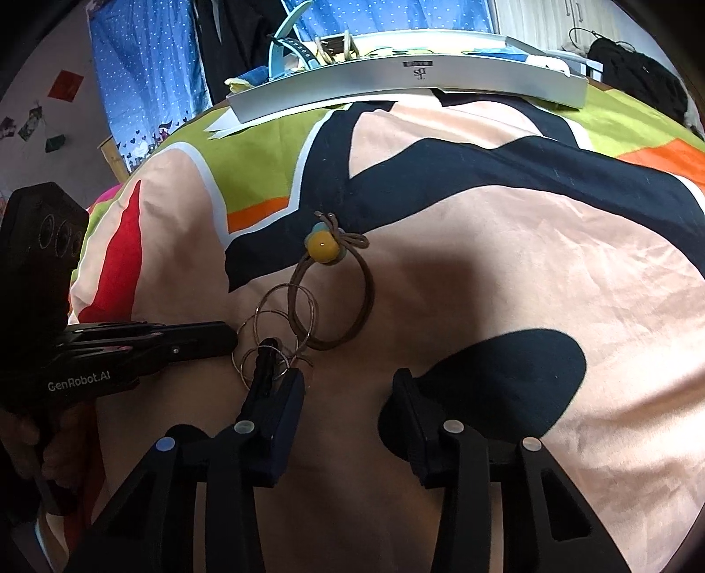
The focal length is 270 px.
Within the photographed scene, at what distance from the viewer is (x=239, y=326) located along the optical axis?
0.508ft

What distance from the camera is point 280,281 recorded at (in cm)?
16.2

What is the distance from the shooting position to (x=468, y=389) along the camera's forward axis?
0.108 m

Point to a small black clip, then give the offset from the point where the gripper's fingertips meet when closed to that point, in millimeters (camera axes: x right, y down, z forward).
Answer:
(265, 365), offset (-45, -5, 8)

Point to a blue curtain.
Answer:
[146, 65]

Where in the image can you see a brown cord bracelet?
(352, 304)

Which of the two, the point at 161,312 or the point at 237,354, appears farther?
the point at 161,312

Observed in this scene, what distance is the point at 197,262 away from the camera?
7.18 inches

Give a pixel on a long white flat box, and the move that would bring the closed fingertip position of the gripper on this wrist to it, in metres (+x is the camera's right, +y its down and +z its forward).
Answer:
(410,79), offset (0.049, -0.222, 0.030)

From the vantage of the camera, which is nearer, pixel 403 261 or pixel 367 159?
pixel 403 261

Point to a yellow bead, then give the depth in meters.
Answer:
(323, 247), 0.141 meters

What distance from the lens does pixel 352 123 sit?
166 mm

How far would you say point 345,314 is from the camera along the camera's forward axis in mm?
143

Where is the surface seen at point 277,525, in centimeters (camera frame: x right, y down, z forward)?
(-3.0, 9.2, 8.4)

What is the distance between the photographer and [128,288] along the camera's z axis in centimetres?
18.5

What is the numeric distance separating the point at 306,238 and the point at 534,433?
15.5 cm

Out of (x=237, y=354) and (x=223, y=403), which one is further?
(x=237, y=354)

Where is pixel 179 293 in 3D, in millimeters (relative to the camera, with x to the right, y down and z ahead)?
(-126, -10, 175)

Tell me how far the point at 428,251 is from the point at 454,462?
4.05 inches

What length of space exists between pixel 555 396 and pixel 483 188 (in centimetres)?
11.5

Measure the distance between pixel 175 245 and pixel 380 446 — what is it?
0.215 metres

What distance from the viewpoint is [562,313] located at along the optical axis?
97mm
